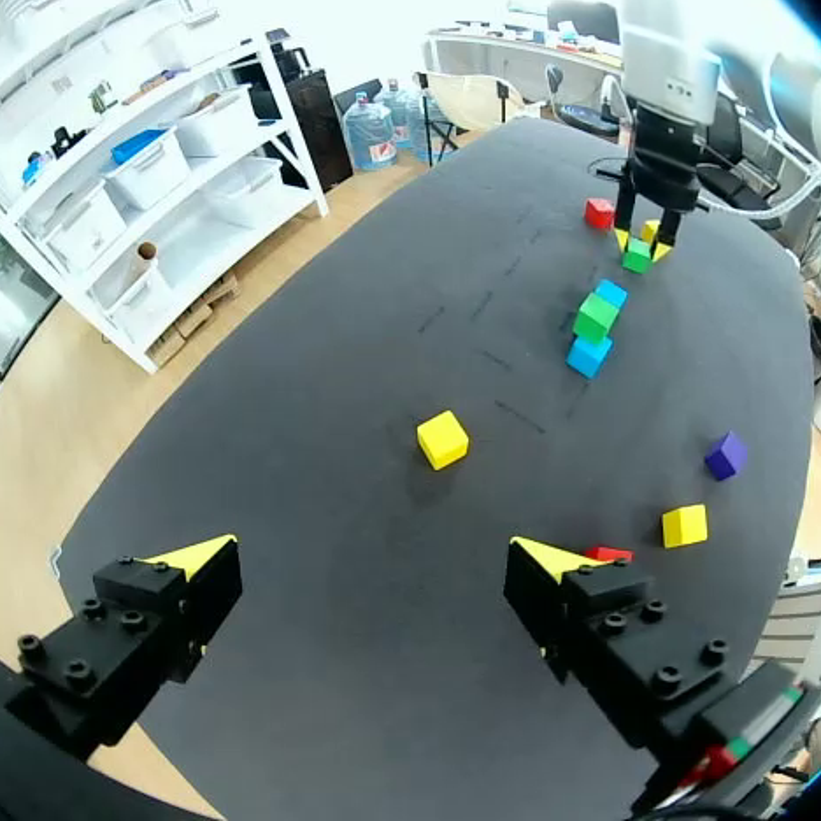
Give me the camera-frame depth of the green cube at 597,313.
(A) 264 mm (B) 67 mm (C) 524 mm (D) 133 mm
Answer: (A) 264 mm
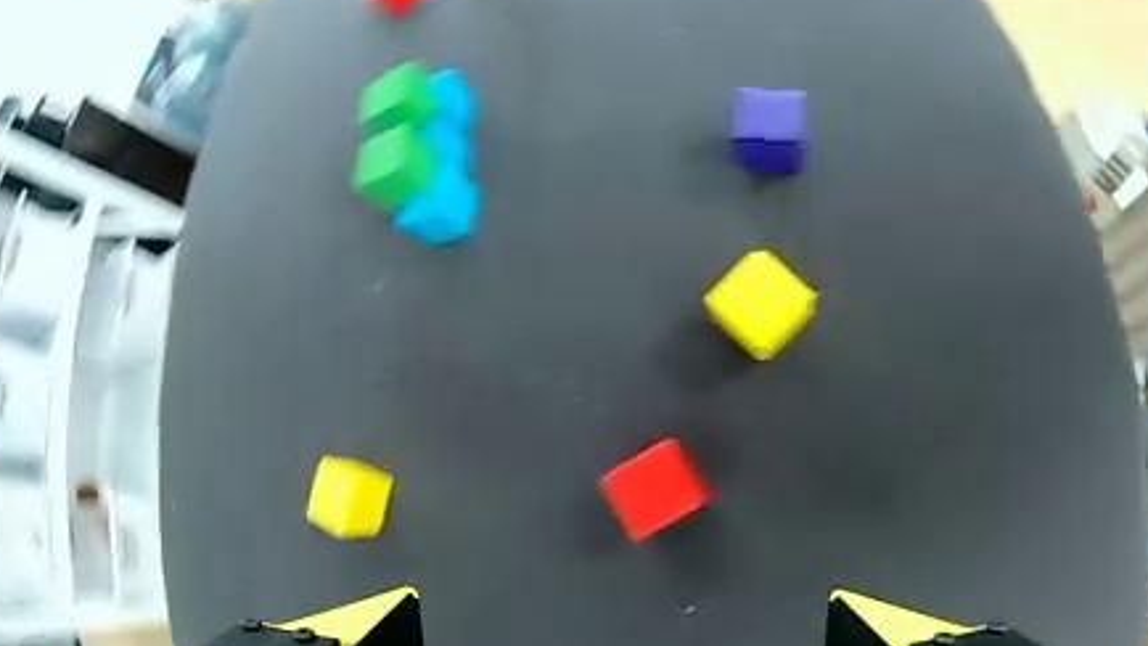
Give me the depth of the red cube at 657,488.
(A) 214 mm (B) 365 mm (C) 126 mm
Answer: (A) 214 mm
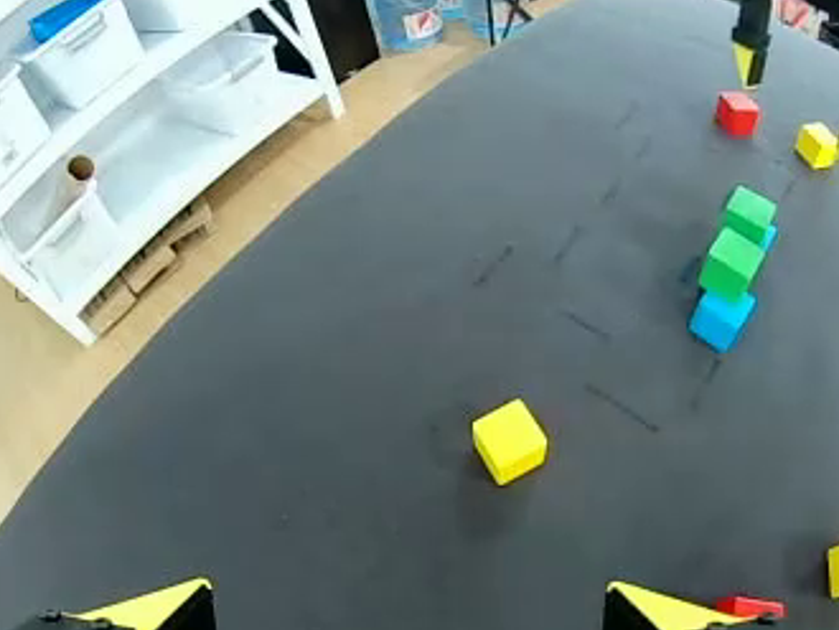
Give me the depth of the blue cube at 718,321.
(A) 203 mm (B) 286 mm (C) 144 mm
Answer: (B) 286 mm
